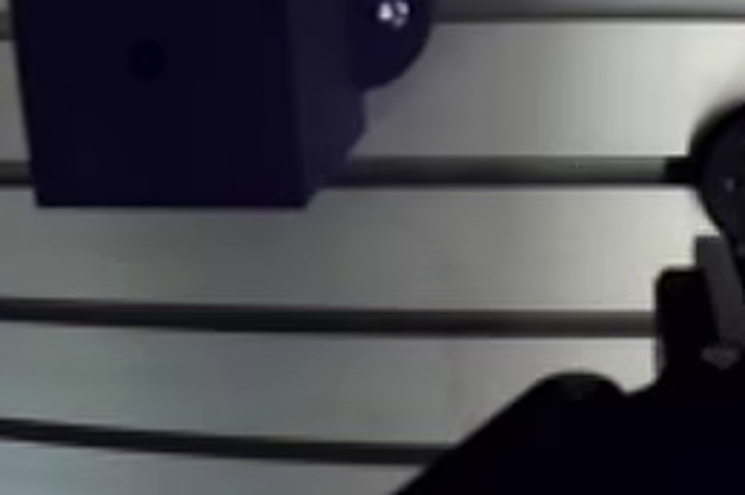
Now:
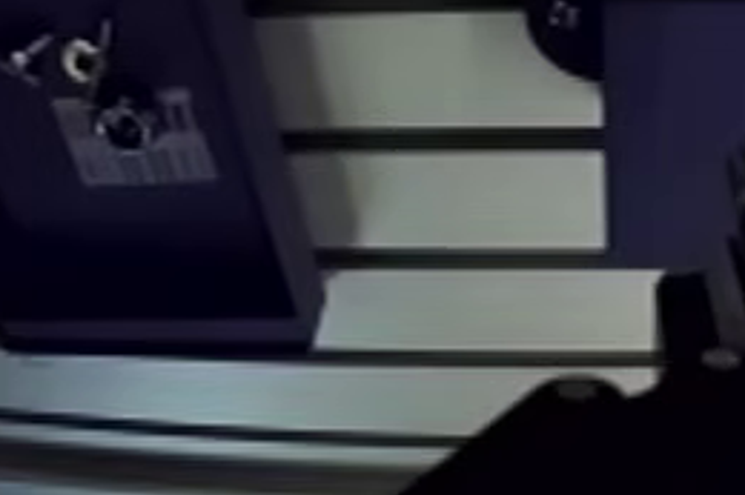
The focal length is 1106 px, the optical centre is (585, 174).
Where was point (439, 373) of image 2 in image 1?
[40, 450]
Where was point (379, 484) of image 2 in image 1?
out of view
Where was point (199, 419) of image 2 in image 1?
out of view
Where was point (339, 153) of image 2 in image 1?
out of view
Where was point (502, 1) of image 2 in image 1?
hidden
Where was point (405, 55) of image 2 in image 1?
out of view
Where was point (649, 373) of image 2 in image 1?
[232, 467]
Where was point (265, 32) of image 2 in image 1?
out of view
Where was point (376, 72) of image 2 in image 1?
out of view
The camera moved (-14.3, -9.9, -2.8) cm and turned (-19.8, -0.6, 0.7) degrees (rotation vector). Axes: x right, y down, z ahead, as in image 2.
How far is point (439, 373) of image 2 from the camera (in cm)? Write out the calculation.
Match in image 1: (40, 450)
Lens distortion: too large to triangulate
Depth ~ 40.7 cm
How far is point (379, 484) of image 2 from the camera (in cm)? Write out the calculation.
Match in image 1: out of view, so can't triangulate
Depth ~ 44.6 cm
